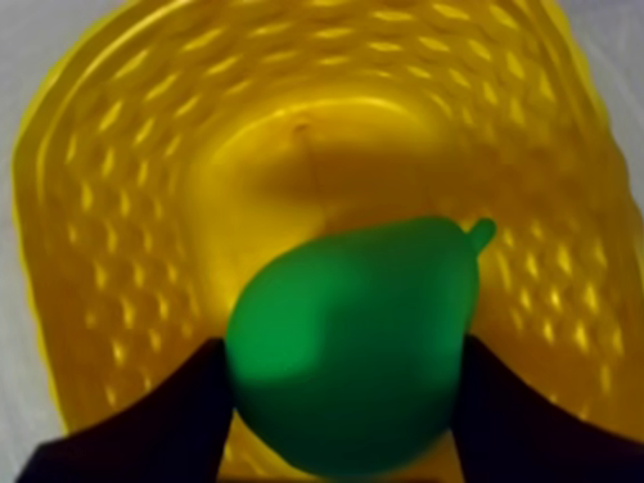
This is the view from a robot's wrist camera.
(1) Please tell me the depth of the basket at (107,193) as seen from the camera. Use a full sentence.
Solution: From the viewpoint of this photo, the basket at (107,193) is 177 millimetres away.
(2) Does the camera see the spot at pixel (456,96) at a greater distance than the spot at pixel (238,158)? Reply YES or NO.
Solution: NO
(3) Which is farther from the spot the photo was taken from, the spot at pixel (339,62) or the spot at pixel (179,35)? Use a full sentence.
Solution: Between the spot at pixel (339,62) and the spot at pixel (179,35), the greater distance from the camera belongs to the spot at pixel (339,62).
